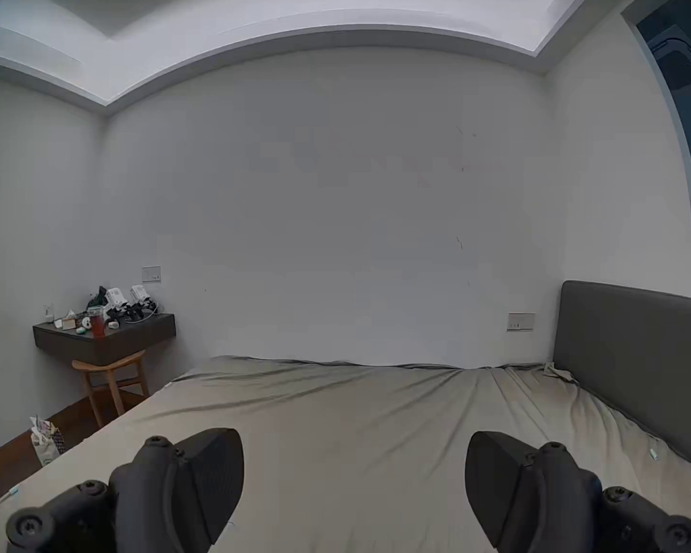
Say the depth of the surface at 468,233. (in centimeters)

It's roughly 128.5 cm from the lens.

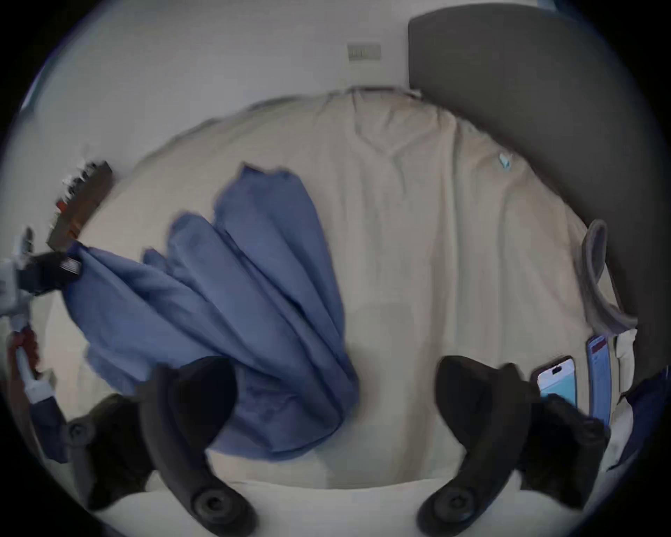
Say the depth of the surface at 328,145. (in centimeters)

It's roughly 35.3 cm from the lens.

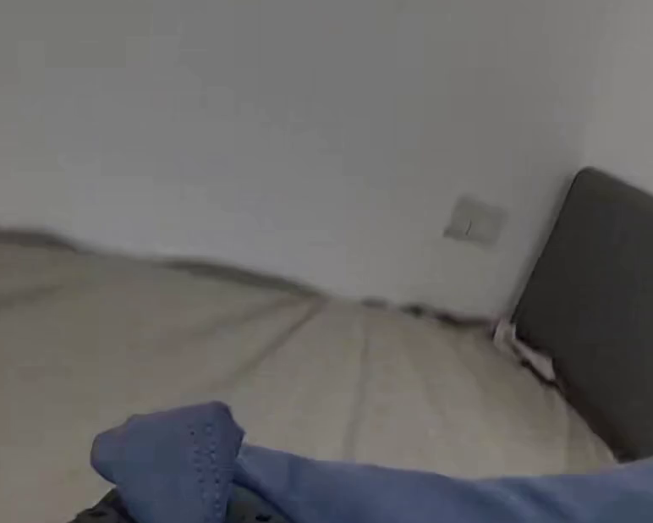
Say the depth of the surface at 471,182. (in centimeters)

It's roughly 111.7 cm from the lens.

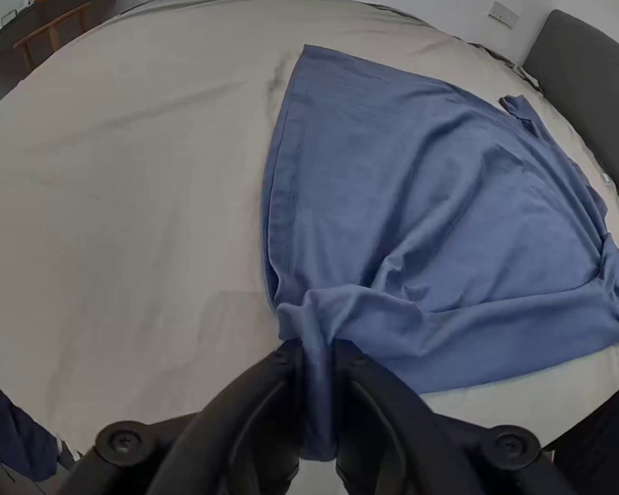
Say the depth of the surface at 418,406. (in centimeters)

It's roughly 6.3 cm from the lens.

